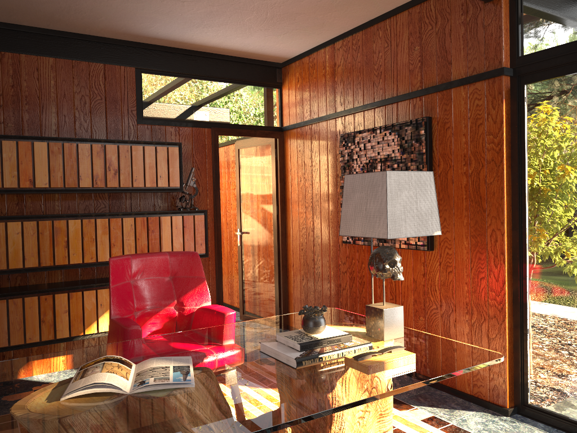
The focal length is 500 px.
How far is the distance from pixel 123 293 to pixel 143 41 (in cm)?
220

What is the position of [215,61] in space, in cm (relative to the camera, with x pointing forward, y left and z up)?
(443, 65, 138)

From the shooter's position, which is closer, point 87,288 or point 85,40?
point 87,288

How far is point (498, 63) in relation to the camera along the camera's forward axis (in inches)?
111

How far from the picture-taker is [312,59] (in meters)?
4.36

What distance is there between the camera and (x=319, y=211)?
4359 millimetres

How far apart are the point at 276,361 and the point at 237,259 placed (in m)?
3.87

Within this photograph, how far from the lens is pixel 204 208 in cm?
439

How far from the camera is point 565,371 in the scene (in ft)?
8.69

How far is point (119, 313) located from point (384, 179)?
1.68m

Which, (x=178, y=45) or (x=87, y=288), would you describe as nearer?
(x=87, y=288)

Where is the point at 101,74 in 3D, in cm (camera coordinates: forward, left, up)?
(392, 147, 111)

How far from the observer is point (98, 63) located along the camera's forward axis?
12.8 feet

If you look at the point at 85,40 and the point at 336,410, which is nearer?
the point at 336,410

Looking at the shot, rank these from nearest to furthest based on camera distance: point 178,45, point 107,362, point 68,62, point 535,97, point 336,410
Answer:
point 336,410
point 107,362
point 535,97
point 68,62
point 178,45

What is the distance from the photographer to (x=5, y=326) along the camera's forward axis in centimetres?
332

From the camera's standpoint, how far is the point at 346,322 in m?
2.53

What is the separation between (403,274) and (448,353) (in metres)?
1.56

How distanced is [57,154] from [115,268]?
1.13 metres

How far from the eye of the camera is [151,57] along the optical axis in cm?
413

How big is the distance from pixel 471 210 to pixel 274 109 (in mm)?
2377

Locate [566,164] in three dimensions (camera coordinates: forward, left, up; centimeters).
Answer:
(260, -145, 27)

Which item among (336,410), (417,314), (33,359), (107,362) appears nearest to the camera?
(336,410)
